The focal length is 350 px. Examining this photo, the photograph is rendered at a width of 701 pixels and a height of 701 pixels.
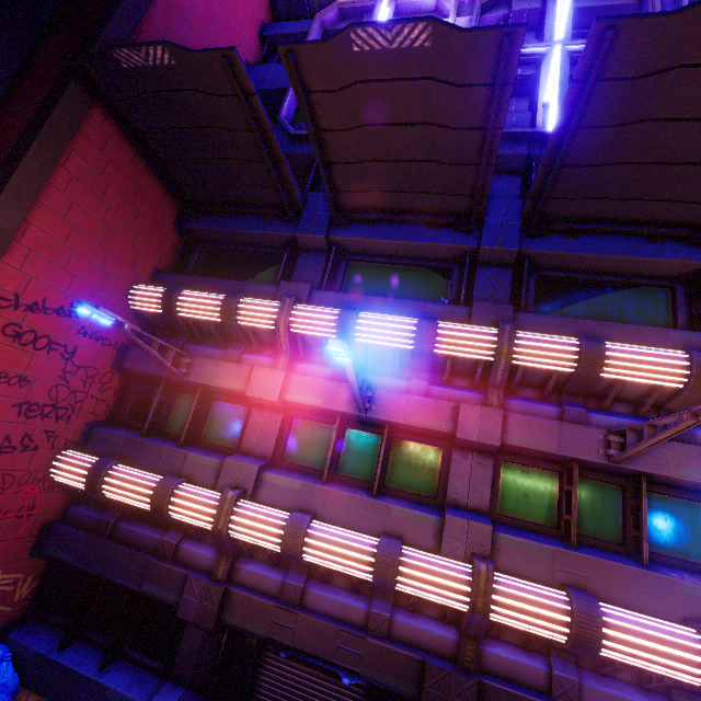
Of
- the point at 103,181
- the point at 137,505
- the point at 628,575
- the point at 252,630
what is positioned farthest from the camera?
the point at 103,181

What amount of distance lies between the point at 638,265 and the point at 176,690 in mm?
13600

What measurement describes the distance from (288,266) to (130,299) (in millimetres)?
4486

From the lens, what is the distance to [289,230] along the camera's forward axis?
10195 millimetres

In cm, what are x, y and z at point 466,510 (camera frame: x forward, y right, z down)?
(724, 239, 331)

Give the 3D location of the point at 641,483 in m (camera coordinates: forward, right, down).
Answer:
(6.71, 5.57, 2.55)

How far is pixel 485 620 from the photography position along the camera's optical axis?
19.3ft

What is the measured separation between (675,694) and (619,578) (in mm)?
1858

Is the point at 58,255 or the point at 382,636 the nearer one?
the point at 382,636

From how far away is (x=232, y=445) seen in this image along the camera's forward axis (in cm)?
911

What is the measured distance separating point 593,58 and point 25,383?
1229 centimetres

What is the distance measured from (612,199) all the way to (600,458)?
18.2ft

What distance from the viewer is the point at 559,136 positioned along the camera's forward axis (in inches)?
263

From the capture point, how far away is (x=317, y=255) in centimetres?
1022

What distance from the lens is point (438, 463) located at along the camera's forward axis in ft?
26.3

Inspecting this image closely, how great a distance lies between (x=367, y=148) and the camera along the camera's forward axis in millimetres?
7895

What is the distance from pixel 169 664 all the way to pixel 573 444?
970 cm

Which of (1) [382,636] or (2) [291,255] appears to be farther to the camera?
(2) [291,255]

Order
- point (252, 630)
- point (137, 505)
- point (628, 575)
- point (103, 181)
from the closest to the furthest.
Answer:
point (628, 575), point (252, 630), point (137, 505), point (103, 181)

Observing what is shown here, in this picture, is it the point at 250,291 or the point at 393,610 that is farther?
the point at 250,291

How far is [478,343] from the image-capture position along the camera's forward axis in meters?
7.48

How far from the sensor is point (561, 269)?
8.77 m

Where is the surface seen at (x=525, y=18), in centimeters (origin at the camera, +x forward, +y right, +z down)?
(1136, 566, -1077)
